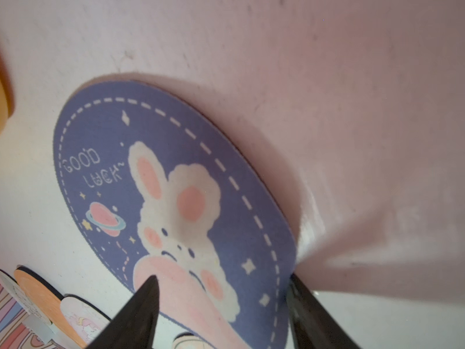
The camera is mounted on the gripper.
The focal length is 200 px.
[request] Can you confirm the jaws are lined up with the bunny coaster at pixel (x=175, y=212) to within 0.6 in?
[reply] No
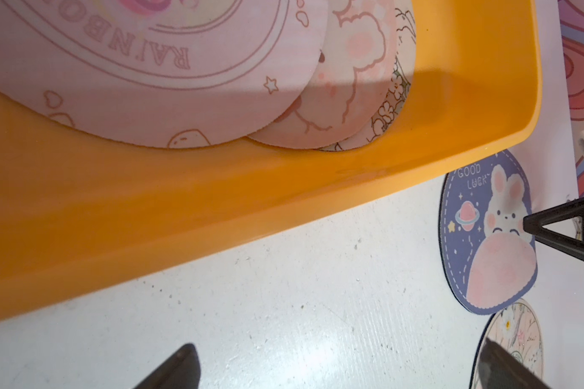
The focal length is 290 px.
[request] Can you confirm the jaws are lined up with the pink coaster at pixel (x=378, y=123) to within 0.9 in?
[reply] No
